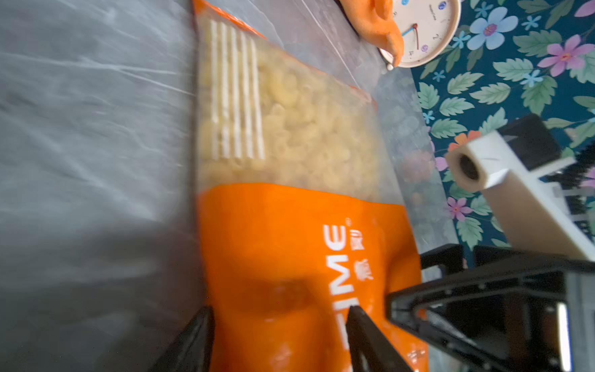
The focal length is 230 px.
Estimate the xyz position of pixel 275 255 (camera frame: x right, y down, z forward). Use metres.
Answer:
(-0.010, 0.028, 0.097)

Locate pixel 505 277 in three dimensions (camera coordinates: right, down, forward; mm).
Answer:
(102, 43, 117)

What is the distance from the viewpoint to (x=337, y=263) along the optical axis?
0.386 feet

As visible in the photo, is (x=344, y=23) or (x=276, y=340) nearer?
(x=276, y=340)

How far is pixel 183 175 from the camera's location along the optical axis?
11.6cm

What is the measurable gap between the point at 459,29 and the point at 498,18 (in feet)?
0.243

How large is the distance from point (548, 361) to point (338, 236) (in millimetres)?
107

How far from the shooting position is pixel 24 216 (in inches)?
2.86

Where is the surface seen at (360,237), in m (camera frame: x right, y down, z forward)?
(0.037, 0.030, 0.139)

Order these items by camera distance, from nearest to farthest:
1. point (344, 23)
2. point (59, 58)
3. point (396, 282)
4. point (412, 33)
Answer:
point (59, 58) < point (396, 282) < point (344, 23) < point (412, 33)

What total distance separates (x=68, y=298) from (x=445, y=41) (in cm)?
54.7

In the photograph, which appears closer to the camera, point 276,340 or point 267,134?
point 276,340

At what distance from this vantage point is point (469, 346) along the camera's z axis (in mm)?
121

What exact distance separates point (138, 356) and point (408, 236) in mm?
186

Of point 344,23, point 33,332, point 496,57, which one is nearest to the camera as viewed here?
point 33,332

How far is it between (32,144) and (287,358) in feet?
0.406

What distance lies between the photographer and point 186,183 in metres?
0.117

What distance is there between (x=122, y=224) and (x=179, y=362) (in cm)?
6.3

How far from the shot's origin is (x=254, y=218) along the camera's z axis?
3.87 inches

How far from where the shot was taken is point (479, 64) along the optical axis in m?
0.595

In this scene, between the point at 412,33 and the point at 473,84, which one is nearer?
the point at 412,33

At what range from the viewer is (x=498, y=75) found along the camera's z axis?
57.0 centimetres

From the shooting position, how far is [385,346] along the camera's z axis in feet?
0.231
